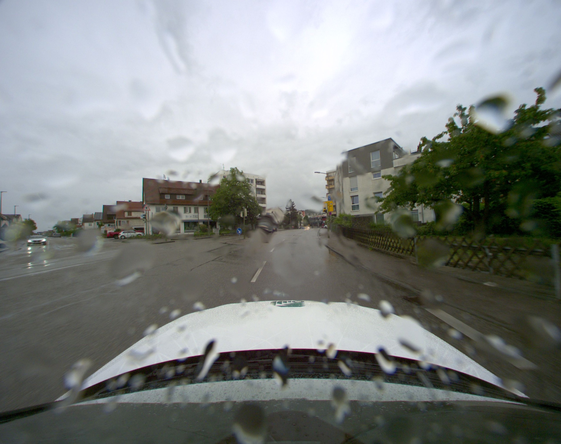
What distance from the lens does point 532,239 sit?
3777 mm

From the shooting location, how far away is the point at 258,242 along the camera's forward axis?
1748 cm

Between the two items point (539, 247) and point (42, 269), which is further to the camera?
point (42, 269)

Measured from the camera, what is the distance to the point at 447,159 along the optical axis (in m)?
9.65

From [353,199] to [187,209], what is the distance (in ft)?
117

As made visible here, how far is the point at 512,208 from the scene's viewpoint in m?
9.50

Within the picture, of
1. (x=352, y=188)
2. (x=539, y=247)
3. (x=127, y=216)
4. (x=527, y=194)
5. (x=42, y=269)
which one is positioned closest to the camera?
(x=539, y=247)

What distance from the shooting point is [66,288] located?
17.8ft

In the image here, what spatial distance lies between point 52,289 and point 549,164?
16805 millimetres

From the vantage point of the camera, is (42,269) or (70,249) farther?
(70,249)

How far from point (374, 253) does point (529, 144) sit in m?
6.09

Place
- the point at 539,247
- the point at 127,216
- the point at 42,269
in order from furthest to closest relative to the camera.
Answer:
the point at 127,216 > the point at 42,269 > the point at 539,247

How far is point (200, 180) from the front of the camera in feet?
176

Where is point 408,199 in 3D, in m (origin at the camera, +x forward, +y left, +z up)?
(10.85, -6.42, 1.06)

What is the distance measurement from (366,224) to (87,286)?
1896 cm

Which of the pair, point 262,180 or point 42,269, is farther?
point 262,180

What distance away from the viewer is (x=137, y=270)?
7.41 meters

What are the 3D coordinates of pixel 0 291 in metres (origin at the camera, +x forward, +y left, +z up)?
(5.39, 7.30, -1.78)

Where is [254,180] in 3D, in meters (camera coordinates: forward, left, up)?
(61.67, 8.89, 11.72)

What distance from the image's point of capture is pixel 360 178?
3047 centimetres

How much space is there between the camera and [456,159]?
8.77m

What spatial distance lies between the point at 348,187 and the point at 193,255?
26194 mm

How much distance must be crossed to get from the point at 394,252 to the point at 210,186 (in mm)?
52870
